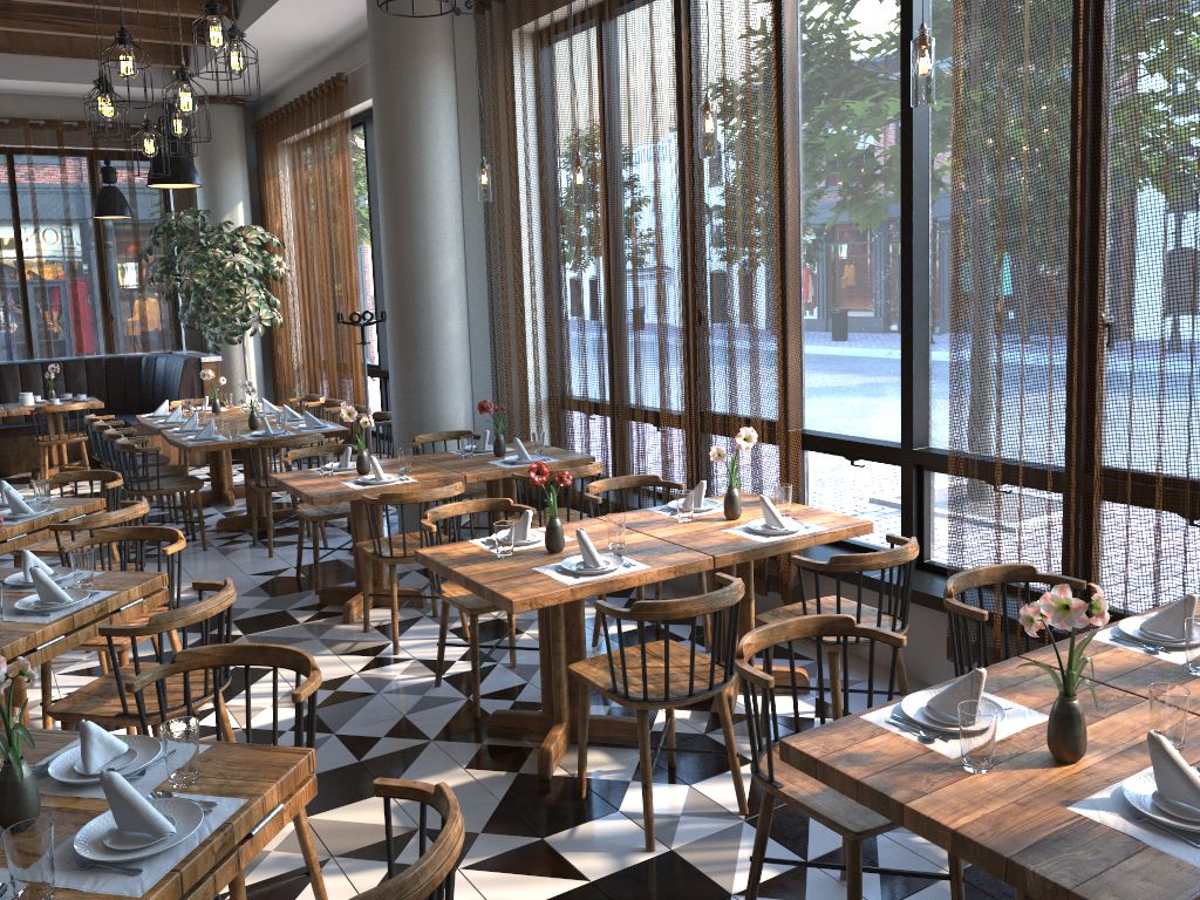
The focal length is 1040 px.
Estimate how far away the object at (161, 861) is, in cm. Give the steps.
Opposite edges: (56, 885), (245, 799)
Physical size ≈ 40.2 cm
Size in pixels = √((245 - 56)² + (885 - 799)²) = 208 px
Depth = focal length · physical size / size in pixels = 1040 · 40.2 / 208 = 201.0 cm
